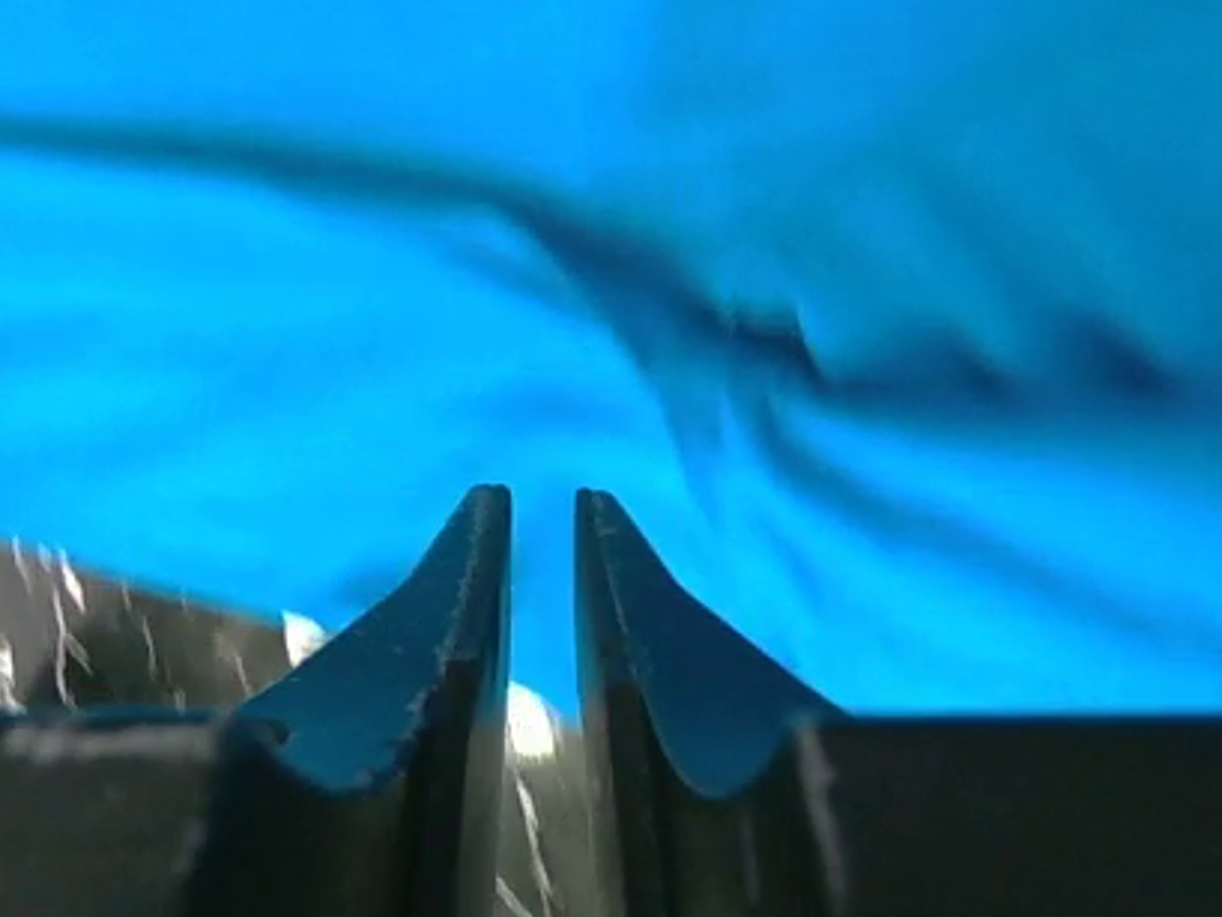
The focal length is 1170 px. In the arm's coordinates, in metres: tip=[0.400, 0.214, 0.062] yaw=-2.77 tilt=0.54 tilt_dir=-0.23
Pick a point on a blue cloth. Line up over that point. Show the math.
Blue cloth: pixel (855, 100)
Spot straight below the gripper: (681, 325)
Gap right in the picture ~ 0.024 m
Gap up in the picture ~ 0.042 m
Picture right, in the arm's axes = (cos(yaw), sin(yaw)) = (cos(-2.77), sin(-2.77)) = (-0.932, -0.363)
Picture up, in the arm's axes = (-sin(yaw), cos(yaw)) = (0.363, -0.932)
Move = gap right * picture right + gap up * picture up = 0.024 * (-0.932, -0.363) + 0.042 * (0.363, -0.932) = (-0.007, -0.048) m
Goal = tip + move = (0.400, 0.214) + (-0.007, -0.048) = (0.393, 0.166) m
Distance to move = sqrt((-0.007)**2 + (-0.048)**2) = 0.049 m
Lined up before the move (within 0.02 m)? 0.049 >= 0.02, so no
